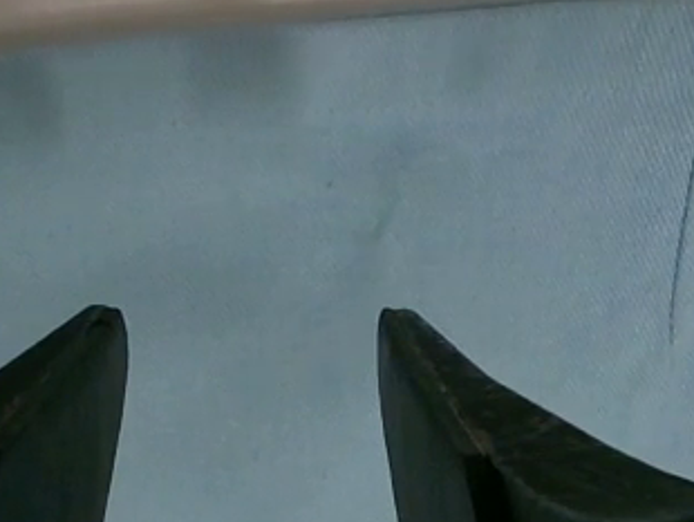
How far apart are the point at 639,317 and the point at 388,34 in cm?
9.8

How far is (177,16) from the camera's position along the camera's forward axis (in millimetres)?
164

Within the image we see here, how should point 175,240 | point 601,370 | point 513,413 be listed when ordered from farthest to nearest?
point 601,370
point 175,240
point 513,413

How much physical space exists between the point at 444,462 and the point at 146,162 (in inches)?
4.33

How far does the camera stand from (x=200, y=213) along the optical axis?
0.617 ft

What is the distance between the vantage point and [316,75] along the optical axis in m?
0.173

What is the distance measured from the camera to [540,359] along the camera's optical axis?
0.223 metres

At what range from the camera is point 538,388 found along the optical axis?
0.228m

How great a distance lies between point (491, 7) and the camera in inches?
6.69

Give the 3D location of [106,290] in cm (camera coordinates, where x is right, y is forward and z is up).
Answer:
(-5.5, 19.7, -0.7)

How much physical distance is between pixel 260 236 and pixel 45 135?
0.166 ft

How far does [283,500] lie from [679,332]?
112mm

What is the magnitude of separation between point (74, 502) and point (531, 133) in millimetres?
119

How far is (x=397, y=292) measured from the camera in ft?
0.675

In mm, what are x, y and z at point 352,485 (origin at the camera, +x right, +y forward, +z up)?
(1, 240, -60)

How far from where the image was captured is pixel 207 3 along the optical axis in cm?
16.3

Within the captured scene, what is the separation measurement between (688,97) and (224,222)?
10.1 cm

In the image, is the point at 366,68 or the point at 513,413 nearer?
the point at 513,413

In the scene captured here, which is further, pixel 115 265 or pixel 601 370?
pixel 601 370

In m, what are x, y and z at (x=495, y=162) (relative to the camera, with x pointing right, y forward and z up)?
(0.031, 0.189, 0.021)

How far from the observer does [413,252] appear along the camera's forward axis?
0.200m

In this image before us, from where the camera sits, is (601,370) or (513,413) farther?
(601,370)

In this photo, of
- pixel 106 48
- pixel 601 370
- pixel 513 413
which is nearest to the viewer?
pixel 513 413
